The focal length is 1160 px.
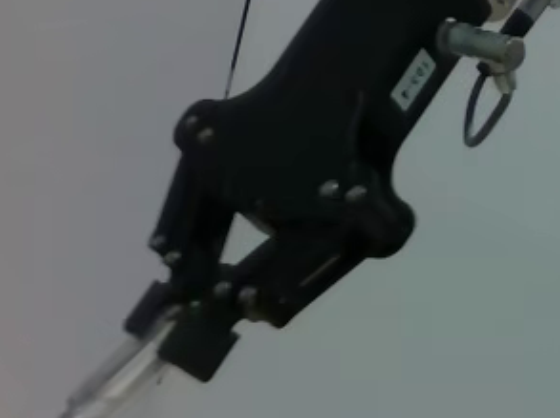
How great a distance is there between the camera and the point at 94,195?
2.544 feet

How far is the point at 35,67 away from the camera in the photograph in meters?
0.689

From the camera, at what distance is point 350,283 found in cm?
90.8

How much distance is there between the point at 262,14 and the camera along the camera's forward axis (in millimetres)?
943

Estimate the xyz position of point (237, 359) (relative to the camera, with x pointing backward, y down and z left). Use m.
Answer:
(-0.914, 0.119, 0.033)

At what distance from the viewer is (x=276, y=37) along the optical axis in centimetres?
94.0

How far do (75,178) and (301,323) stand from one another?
0.239 m

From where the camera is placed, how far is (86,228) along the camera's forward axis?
775mm

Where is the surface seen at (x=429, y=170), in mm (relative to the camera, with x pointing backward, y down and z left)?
(-910, -30, -117)

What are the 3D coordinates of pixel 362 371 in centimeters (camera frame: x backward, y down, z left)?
(-89.8, 12.6, -6.3)

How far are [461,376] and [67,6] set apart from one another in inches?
15.78

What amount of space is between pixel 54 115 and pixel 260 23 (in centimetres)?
27.1

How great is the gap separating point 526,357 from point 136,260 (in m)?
0.304

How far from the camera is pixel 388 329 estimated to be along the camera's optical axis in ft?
2.949

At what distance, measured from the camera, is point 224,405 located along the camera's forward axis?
911mm

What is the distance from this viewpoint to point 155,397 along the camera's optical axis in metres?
0.920

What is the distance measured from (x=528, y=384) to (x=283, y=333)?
19.5cm
